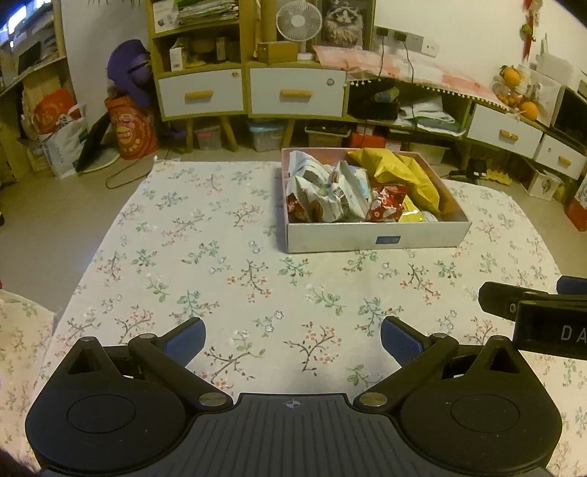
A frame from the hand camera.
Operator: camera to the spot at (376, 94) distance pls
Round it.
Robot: 89 centimetres.
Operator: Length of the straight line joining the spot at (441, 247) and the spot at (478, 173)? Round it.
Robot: 90 centimetres.
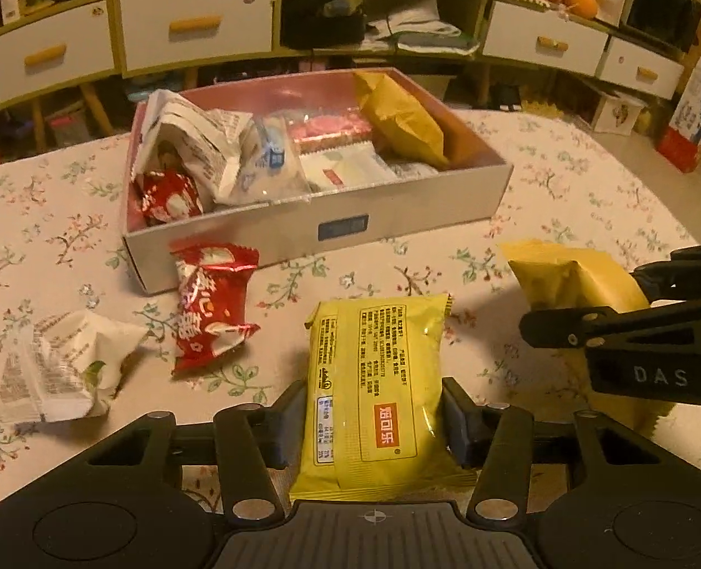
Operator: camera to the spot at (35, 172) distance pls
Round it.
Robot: 31 centimetres.
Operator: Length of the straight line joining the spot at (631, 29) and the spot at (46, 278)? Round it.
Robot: 159 centimetres.
